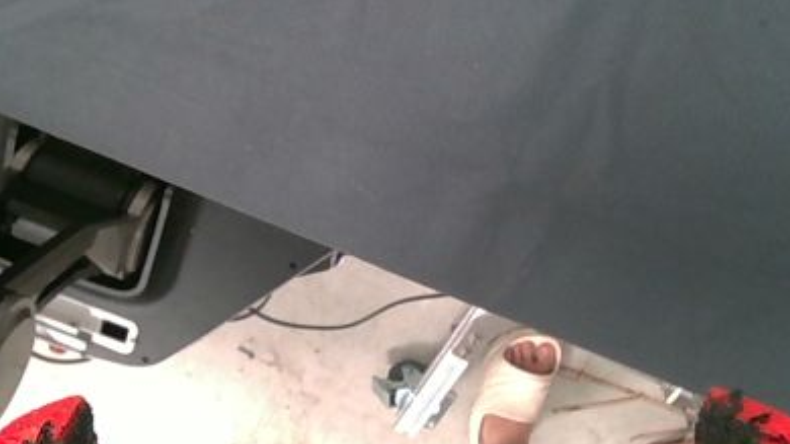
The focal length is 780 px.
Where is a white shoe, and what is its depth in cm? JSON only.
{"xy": [517, 394], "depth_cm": 127.5}
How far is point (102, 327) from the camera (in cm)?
108.7
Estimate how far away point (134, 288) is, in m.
1.03
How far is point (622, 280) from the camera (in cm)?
28.9
